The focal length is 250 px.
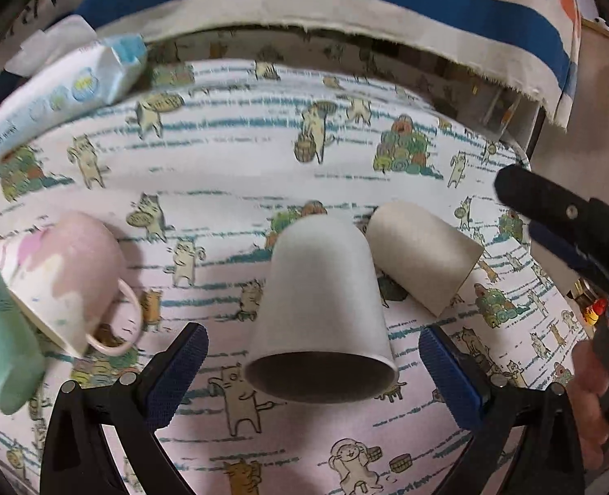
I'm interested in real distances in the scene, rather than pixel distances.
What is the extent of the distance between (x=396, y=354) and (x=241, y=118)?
22.2cm

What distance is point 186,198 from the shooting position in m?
0.199

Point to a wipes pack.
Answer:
[63, 98]

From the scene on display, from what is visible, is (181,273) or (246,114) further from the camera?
(181,273)

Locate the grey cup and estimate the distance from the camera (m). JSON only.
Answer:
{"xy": [319, 306], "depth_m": 0.114}

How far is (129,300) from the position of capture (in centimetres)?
17.8

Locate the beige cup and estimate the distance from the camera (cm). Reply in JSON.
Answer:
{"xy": [425, 253], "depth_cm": 19.7}

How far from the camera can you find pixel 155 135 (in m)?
0.154

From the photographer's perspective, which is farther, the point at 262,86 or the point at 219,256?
the point at 219,256

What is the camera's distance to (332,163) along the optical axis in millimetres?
216

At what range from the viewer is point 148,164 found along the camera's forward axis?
0.166 meters

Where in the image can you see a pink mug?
[68, 282]

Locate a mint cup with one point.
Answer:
(6, 347)

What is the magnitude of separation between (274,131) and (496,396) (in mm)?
211

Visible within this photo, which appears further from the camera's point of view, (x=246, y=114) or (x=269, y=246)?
(x=269, y=246)

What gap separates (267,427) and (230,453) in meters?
0.031

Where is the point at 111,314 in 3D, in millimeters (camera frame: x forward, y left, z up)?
(164, 167, -57)

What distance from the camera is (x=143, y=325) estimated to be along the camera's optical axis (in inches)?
6.55

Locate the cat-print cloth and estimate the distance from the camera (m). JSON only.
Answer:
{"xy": [230, 151], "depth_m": 0.184}

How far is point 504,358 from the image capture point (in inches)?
6.87

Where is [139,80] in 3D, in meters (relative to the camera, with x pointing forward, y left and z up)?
(0.183, 0.180, 0.182)

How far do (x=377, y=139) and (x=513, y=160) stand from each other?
0.964 ft

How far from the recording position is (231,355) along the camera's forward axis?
0.541ft
